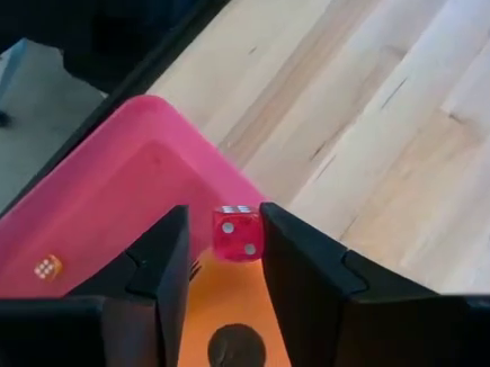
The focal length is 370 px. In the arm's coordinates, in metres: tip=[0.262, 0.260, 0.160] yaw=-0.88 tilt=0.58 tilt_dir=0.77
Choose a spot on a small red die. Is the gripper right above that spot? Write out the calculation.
Small red die: at (237, 220)
Where the gripper would land: (232, 225)
Offset right in the image ≈ 0.001 m
Offset up in the image ≈ 0.002 m
Image right, in the arm's axes = (cos(yaw), sin(yaw)) = (cos(-0.88), sin(-0.88)) = (0.637, -0.771)
Image up, in the arm's axes = (-sin(yaw), cos(yaw)) = (0.771, 0.637)
Move = offset right × image right + offset up × image up = 0.001 × (0.637, -0.771) + 0.002 × (0.771, 0.637) = (0.002, 0.001) m
Target = tip + move = (0.262, 0.260) + (0.002, 0.001) = (0.264, 0.261) m
Distance to move = √(0.002² + 0.001²) = 0.002 m
Lined up (within 0.02 m)? 0.002 < 0.02, so yes
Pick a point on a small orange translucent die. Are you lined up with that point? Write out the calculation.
Small orange translucent die: at (49, 266)
Where the gripper would land: (232, 225)
Offset right in the image ≈ -0.125 m
Offset up in the image ≈ -0.021 m
Image right, in the arm's axes = (cos(yaw), sin(yaw)) = (cos(-0.88), sin(-0.88)) = (0.637, -0.771)
Image up, in the arm's axes = (-sin(yaw), cos(yaw)) = (0.771, 0.637)
Move = offset right × image right + offset up × image up = -0.125 × (0.637, -0.771) + (-0.021) × (0.771, 0.637) = (-0.096, 0.083) m
Target = tip + move = (0.262, 0.260) + (-0.096, 0.083) = (0.166, 0.343) m
Distance to move = √((-0.096)² + 0.083²) = 0.127 m
Lined up (within 0.02 m)? 0.127 ≥ 0.02, so no
